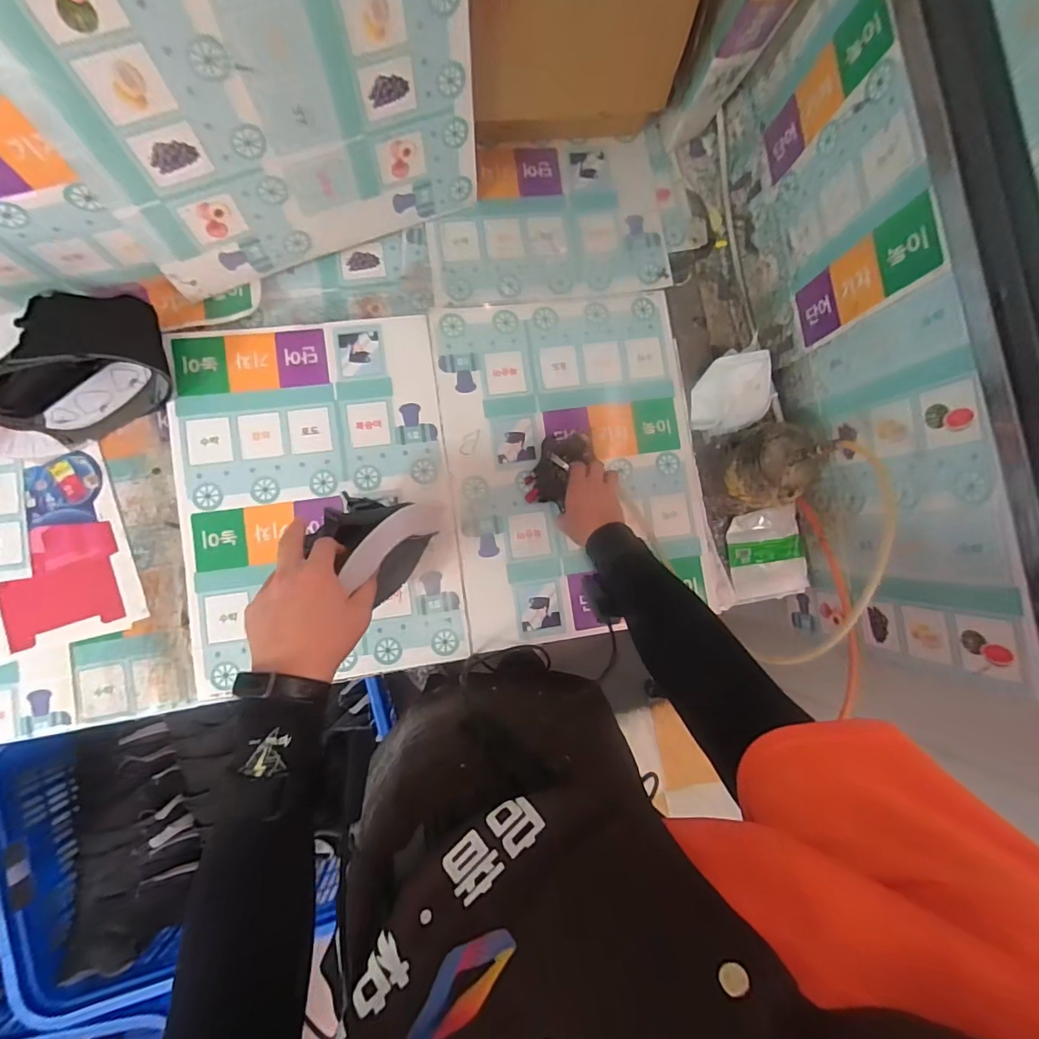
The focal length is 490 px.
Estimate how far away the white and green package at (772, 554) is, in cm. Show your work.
Opposite edges: (756, 510), (774, 599)
True size ≈ 14.6 cm
Apparent size = √((774 - 756)² + (599 - 510)²) = 91 px
Distance = focal length · true size / apparent size = 490 · 14.6 / 91 = 78.6 cm
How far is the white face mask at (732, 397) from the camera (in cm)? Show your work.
Opposite edges: (732, 351), (732, 433)
True size ≈ 12.9 cm
Apparent size = 433 - 351 = 82 px
Distance = focal length · true size / apparent size = 490 · 12.9 / 82 = 77.1 cm
